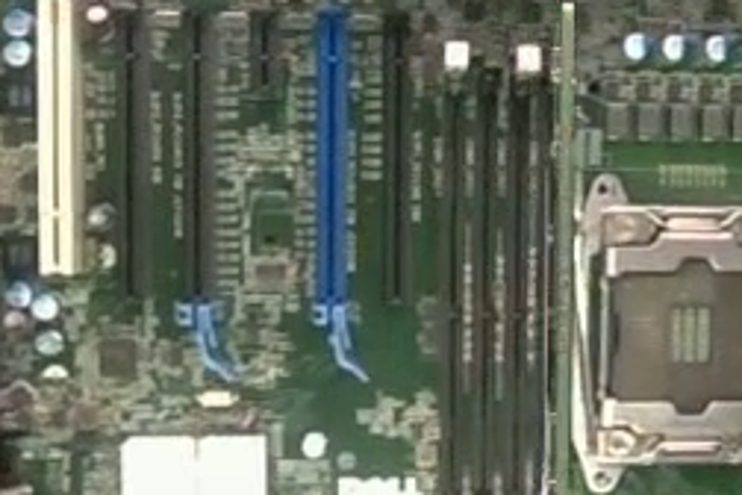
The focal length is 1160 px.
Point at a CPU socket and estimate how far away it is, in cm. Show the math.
Pixel: (690, 290)
Edges: (694, 207), (694, 464)
Size in the image = 464 - 207 = 257 px
True size ≈ 8.3 cm
Distance from the camera = focal length · true size / size in the image = 1160 · 8.3 / 257 = 37.5 cm
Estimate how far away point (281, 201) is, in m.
0.366
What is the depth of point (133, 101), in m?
0.356
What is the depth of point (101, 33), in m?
0.357
